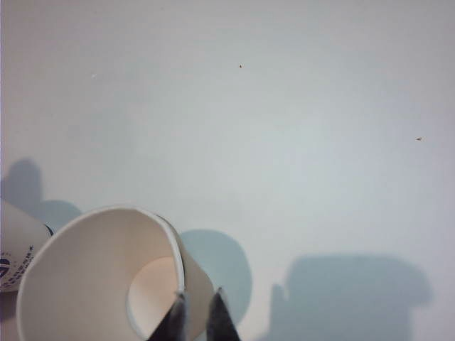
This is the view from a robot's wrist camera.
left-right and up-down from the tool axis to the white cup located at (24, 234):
0.130 m left, 0.067 m down.
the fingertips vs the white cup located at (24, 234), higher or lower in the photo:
Lower.
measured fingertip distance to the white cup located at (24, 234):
0.175 m.
